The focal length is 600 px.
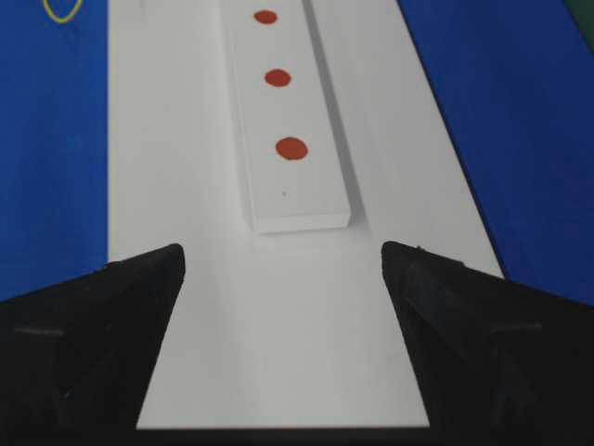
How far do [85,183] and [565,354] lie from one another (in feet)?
1.10

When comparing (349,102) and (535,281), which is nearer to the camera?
(535,281)

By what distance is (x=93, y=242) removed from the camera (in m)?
0.35

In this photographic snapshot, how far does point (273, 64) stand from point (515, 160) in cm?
17.7

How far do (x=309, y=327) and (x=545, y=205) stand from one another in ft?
0.59

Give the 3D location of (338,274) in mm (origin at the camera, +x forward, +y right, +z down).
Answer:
(343, 26, 24)

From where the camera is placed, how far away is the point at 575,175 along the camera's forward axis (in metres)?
0.41

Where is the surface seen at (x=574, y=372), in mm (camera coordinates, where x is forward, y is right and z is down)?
(78, 36, 18)

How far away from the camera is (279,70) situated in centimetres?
40.6

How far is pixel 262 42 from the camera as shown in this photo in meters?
0.42

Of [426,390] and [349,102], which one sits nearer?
[426,390]

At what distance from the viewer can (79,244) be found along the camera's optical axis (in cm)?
34.7

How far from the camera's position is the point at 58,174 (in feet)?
1.23

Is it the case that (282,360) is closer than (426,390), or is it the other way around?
(426,390)

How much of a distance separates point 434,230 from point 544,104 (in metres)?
0.16

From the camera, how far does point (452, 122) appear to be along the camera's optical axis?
425 millimetres

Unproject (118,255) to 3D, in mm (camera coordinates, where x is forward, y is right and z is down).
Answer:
(343, -99, 14)

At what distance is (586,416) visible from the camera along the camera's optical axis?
70 mm

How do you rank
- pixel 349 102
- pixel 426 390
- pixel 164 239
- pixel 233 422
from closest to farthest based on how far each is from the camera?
pixel 426 390
pixel 233 422
pixel 164 239
pixel 349 102

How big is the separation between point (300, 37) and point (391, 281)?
0.31 m

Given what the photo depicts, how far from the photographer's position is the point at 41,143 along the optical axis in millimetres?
387

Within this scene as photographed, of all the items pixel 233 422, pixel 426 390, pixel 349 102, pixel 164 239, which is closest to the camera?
pixel 426 390

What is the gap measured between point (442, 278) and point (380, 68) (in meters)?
0.36
